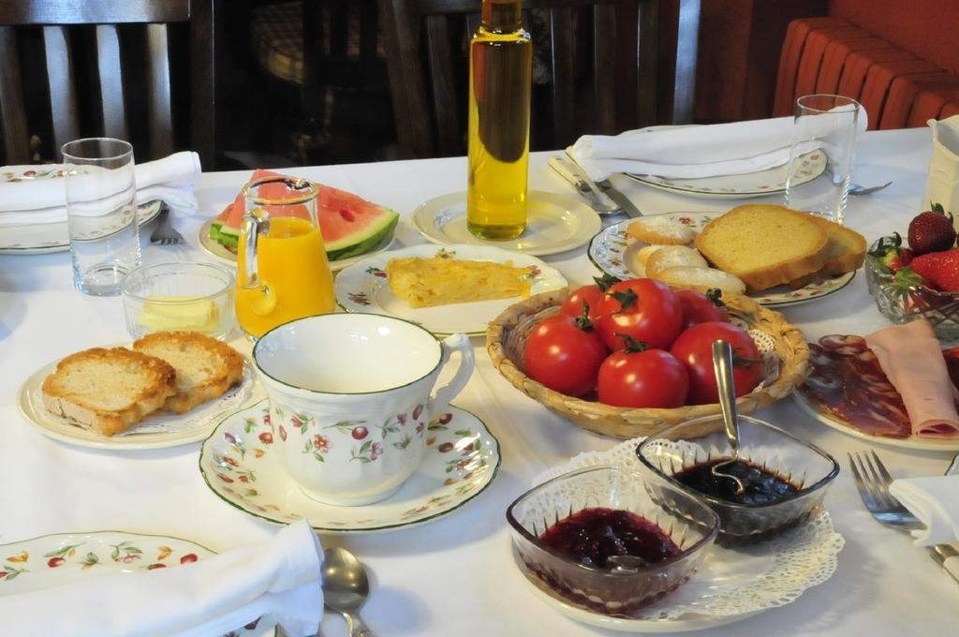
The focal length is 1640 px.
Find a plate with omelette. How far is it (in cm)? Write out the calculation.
Location: (444, 284)
Opposite edges: (336, 289), (565, 280)
Size in the image = √((565 − 336)² + (289 − 280)²) = 229 px
Actual size ≈ 16.7 cm
Depth = focal length × actual size ÷ size in the image = 1640 × 16.7 ÷ 229 = 119.6 cm
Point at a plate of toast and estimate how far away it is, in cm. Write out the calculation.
Location: (735, 252)
Opposite edges: (590, 246), (863, 258)
Size in the image = √((863 − 590)² + (258 − 246)²) = 273 px
Actual size ≈ 20.5 cm
Depth = focal length × actual size ÷ size in the image = 1640 × 20.5 ÷ 273 = 123.2 cm
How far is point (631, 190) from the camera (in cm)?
143.1
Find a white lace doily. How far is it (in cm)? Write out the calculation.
Location: (738, 565)
Opposite edges: (534, 481), (822, 583)
Size in the image = √((822 − 534)² + (583 − 481)²) = 306 px
Actual size ≈ 16.5 cm
Depth = focal length × actual size ÷ size in the image = 1640 × 16.5 ÷ 306 = 88.4 cm
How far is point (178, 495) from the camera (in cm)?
95.8
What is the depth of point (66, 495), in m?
0.957
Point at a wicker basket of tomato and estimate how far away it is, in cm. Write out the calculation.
Location: (641, 354)
Opposite edges: (486, 348), (805, 357)
Size in the image = √((805 − 486)² + (357 − 348)²) = 319 px
Actual size ≈ 20.2 cm
Depth = focal length × actual size ÷ size in the image = 1640 × 20.2 ÷ 319 = 103.8 cm
